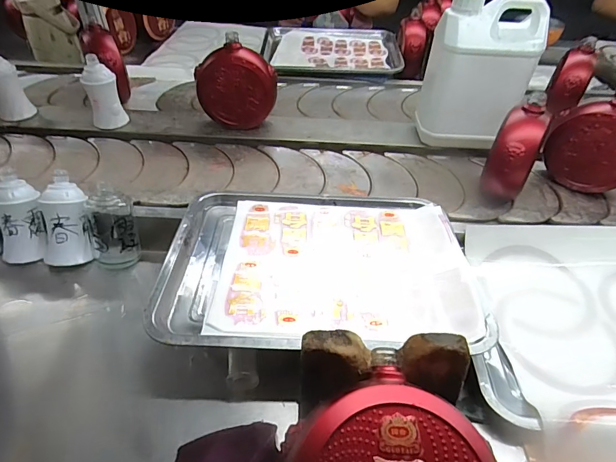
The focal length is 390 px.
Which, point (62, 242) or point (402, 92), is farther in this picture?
point (402, 92)

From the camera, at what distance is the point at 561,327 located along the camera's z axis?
1.506 ft

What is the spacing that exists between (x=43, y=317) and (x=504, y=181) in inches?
27.41

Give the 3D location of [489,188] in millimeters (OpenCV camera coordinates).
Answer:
(277, -65, 597)

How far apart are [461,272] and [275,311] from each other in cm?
21.4

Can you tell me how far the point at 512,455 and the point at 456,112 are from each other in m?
0.510

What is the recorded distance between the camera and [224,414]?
380 millimetres

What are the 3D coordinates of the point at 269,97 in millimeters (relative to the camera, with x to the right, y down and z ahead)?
(-69, -236, 695)

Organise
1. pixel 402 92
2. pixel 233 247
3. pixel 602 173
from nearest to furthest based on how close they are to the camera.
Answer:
1. pixel 233 247
2. pixel 602 173
3. pixel 402 92

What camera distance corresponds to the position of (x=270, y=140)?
724 mm

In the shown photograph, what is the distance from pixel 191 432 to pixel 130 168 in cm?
45.7

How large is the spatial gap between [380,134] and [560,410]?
0.524 meters

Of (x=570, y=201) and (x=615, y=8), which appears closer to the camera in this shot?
(x=570, y=201)

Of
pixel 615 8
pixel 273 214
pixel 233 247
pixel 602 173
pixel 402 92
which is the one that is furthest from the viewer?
pixel 615 8

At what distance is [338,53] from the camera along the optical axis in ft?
3.389

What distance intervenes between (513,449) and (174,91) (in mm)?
912

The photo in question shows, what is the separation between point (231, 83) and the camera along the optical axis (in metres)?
0.660

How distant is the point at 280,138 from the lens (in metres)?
0.727

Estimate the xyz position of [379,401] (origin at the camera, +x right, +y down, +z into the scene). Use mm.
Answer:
(46, 109, 250)

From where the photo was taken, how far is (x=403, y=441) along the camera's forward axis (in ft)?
0.785

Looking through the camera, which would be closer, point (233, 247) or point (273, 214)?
point (233, 247)

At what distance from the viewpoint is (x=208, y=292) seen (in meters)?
0.427

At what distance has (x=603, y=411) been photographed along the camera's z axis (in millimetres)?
370
